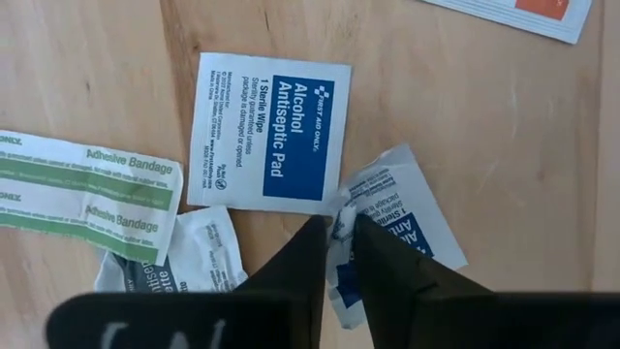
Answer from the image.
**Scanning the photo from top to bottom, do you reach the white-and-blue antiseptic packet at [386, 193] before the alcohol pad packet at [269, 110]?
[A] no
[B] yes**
A

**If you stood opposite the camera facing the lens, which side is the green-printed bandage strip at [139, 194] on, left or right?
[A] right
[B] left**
A

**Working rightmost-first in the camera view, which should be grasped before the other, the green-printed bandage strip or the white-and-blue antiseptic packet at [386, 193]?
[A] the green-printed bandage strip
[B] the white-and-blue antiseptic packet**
B

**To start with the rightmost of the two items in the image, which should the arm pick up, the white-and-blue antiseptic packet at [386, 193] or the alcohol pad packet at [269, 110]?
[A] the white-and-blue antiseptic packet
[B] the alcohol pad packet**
A

